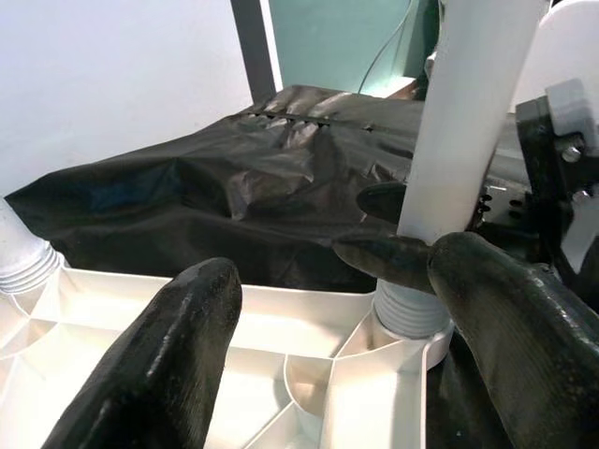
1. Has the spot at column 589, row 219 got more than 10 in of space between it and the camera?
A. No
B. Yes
A
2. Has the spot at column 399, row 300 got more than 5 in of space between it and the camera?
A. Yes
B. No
A
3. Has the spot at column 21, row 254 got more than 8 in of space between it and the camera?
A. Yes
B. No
A
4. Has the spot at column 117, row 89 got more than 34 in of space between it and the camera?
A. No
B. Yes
A
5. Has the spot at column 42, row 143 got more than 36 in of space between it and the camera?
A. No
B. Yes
A
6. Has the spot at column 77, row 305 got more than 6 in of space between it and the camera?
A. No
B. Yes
B
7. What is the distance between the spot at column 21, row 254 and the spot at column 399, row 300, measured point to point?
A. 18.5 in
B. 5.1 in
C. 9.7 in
C
